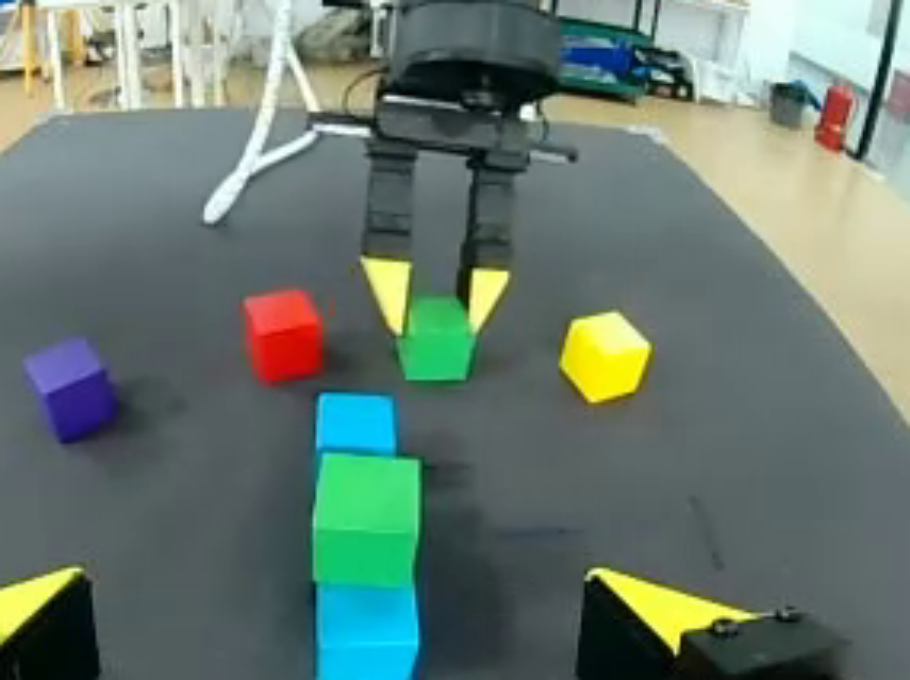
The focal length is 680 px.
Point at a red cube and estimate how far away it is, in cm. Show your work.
Pixel: (282, 320)
Opposite edges: (280, 292), (288, 377)
Span in the image = sqrt((288 - 280)^2 + (377 - 292)^2) = 85 px
Real span: about 4.1 cm
Depth = focal length * real span / span in the image = 680 * 4.1 / 85 = 32.8 cm
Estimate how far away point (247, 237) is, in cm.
43.9
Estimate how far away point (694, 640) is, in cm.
6.8
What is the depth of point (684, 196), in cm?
54.4
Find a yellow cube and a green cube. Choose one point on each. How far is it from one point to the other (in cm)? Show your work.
Yellow cube: pixel (608, 352), depth: about 30.5 cm
Green cube: pixel (365, 496), depth: about 19.2 cm
Offset across the image: about 12.2 cm
Depth offset = 30.5 - 19.2 = 11.3 cm
Distance = sqrt(offset across the image^2 + depth offset^2) = sqrt(12.2^2 + 11.3^2) = 16.6 cm
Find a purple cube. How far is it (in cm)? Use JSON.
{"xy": [75, 391], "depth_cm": 27.3}
